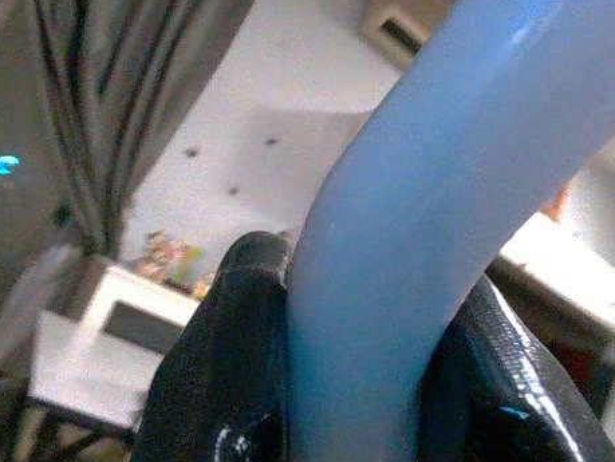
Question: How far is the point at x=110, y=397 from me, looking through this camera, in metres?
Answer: 0.901

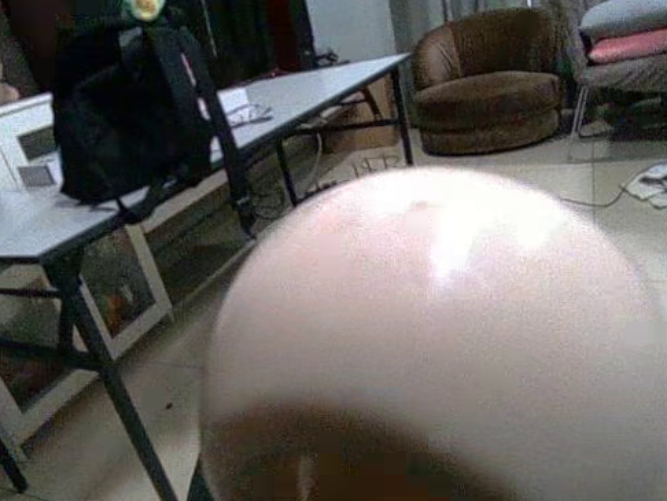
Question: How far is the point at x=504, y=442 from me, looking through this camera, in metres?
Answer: 0.060

